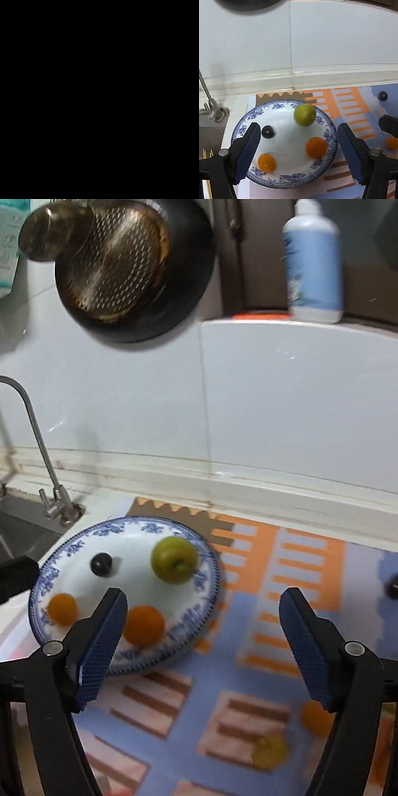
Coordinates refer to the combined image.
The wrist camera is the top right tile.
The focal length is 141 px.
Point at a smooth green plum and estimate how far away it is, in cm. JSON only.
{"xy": [304, 114], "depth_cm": 28.3}
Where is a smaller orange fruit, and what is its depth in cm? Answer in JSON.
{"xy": [267, 162], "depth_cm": 21.1}
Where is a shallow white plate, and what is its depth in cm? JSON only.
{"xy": [325, 128], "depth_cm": 29.1}
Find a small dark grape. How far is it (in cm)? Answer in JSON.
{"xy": [267, 131], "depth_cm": 27.1}
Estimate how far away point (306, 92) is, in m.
0.395
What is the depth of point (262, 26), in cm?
31.4
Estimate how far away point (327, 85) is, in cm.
42.8
